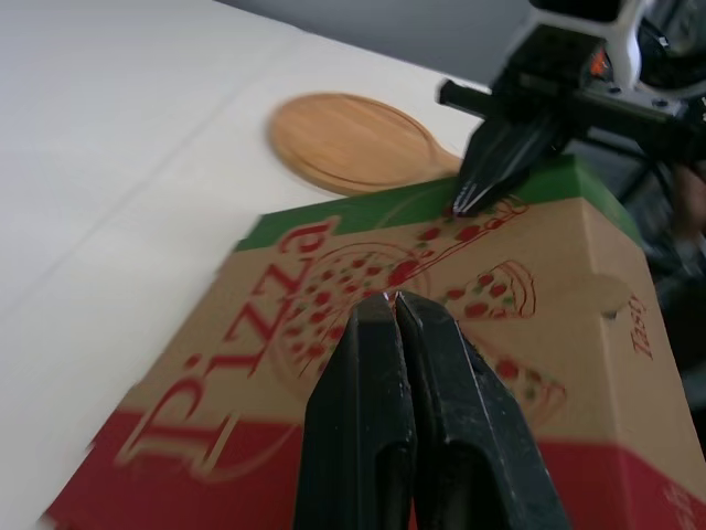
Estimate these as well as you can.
Could you work out the distance between the point at [581, 254] and the peel at pixel [353, 145], in m? Digits only. 0.367
I'm trying to tell which is farther from the camera, the point at [628, 515] or the point at [372, 341]. point at [628, 515]
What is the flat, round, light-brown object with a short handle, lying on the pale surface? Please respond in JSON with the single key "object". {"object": "wooden serving board or pizza peel"}
Tell me the distance from the viewpoint to the point at [495, 216]. (Unit: m) Digits only. 0.185
Is the peel at pixel [353, 145] in front of the point at [366, 93], as seen from the camera? True or false? true
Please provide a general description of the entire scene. A cardboard pizza box printed in green, red and brown rests on a pale surface, with a round wooden board behind it. Dark gripper jaws extend over the box from the foreground, and another dark robotic gripper reaches in from the upper right.
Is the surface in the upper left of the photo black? No, it is white.
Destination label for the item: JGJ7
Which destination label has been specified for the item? The specified destination label is JGJ7.
